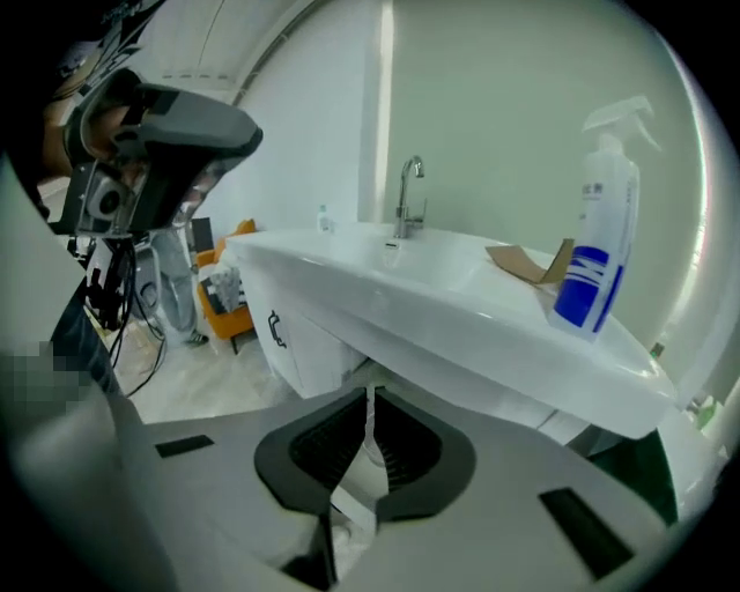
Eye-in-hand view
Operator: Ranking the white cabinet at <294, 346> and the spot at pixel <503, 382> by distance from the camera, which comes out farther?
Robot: white cabinet at <294, 346>
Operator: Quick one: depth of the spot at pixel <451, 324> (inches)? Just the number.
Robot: 4.9
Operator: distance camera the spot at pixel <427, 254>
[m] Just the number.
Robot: 0.520
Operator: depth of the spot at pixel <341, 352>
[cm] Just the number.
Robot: 31.2
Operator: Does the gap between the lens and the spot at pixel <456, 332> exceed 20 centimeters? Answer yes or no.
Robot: No.
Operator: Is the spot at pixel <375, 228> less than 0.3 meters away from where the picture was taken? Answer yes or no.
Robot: No.
